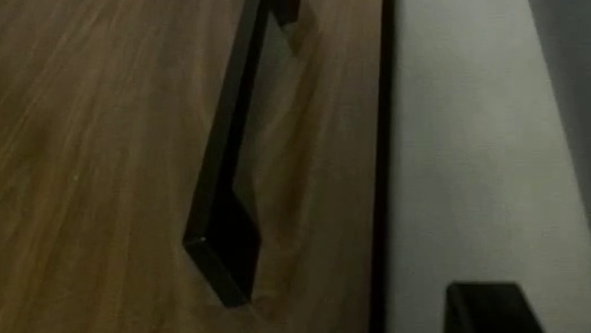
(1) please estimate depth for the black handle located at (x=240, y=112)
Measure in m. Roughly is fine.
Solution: 0.33 m
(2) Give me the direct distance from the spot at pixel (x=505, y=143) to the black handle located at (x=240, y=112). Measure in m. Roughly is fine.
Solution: 0.11 m
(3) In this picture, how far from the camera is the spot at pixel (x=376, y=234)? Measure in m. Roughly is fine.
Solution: 0.29 m
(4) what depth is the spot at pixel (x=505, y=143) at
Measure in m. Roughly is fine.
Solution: 0.27 m
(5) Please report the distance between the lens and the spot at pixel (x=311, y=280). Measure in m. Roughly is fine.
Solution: 0.28 m
